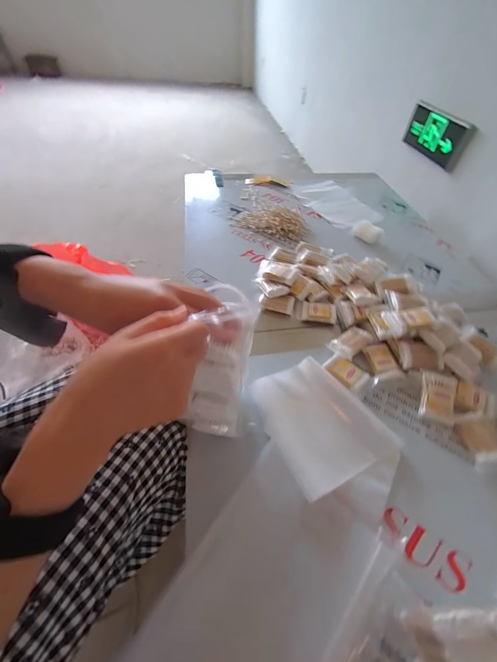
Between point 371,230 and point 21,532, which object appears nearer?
point 21,532

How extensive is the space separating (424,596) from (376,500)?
0.325ft

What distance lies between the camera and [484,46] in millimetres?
941

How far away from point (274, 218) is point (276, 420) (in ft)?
1.935

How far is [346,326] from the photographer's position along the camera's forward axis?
0.555 m

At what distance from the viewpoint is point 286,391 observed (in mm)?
465

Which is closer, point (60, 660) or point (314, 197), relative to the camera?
point (60, 660)

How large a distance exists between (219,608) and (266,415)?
9.01 inches

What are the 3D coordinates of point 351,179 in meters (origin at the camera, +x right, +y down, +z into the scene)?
(0.427, -0.627, 1.047)

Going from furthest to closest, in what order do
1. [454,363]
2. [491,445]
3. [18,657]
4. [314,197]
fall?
[314,197] → [454,363] → [491,445] → [18,657]

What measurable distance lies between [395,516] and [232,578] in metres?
0.228

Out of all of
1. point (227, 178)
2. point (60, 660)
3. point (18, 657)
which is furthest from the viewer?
point (227, 178)

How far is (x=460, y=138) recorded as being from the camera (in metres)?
0.896

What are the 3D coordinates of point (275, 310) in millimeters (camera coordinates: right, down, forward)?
(64, -49, 592)

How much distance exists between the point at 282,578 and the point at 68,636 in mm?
225

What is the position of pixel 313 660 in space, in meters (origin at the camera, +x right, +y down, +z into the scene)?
(0.071, 0.349, 0.295)

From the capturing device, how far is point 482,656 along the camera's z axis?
0.779ft

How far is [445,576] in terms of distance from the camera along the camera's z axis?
0.326 meters

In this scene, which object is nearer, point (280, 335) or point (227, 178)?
point (280, 335)

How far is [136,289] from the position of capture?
267 millimetres

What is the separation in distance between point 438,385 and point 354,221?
1.992 feet

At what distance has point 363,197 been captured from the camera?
3.131 ft

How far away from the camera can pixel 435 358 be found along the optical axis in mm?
468
